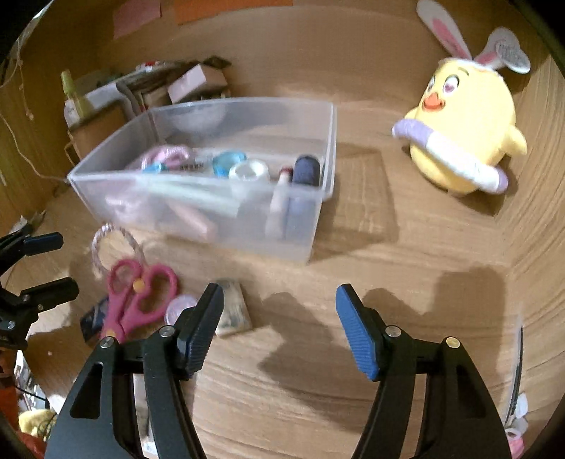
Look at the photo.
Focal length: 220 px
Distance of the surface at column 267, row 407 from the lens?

0.100m.

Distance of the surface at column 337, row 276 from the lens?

0.156m.

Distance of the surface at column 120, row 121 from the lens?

0.223m.

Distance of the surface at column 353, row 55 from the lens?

0.224m.

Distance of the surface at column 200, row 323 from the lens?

0.078m.

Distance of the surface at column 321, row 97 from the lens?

0.293m.

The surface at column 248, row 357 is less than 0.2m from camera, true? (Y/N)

Y.

